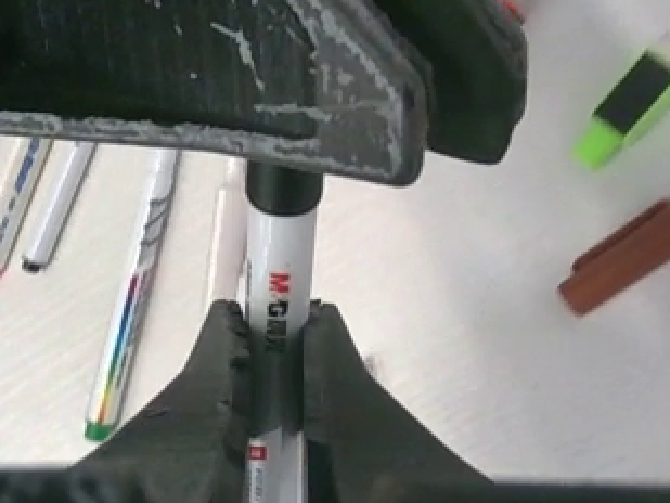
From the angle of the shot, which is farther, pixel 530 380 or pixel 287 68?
pixel 530 380

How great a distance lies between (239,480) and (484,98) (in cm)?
5.4

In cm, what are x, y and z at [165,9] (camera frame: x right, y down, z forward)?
(-2.0, -2.8, 9.7)

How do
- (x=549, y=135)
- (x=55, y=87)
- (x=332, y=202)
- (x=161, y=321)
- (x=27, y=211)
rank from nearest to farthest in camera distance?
(x=55, y=87)
(x=549, y=135)
(x=332, y=202)
(x=161, y=321)
(x=27, y=211)

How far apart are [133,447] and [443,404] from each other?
18.5cm

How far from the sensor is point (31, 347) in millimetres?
327

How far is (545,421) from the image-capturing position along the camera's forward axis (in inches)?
9.75

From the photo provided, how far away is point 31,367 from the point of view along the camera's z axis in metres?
0.327

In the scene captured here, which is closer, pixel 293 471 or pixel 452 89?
pixel 452 89

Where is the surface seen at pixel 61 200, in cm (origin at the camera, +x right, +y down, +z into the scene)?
(-10.5, -2.0, 31.8)

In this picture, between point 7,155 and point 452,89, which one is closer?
point 452,89

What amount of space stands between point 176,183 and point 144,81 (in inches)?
7.90

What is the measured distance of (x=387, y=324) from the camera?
0.268 metres

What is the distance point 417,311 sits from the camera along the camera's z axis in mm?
264

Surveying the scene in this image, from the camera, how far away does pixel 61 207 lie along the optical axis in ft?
1.046

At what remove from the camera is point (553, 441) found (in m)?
0.246

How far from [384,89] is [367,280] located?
0.187 metres

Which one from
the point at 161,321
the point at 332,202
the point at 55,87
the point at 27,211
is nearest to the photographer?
the point at 55,87

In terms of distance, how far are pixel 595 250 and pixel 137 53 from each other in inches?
6.67

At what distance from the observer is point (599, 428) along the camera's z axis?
0.242m

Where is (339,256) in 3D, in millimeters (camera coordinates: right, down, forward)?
(1, 2, 275)

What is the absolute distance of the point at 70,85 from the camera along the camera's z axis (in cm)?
11.2

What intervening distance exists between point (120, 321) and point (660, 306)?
0.177m
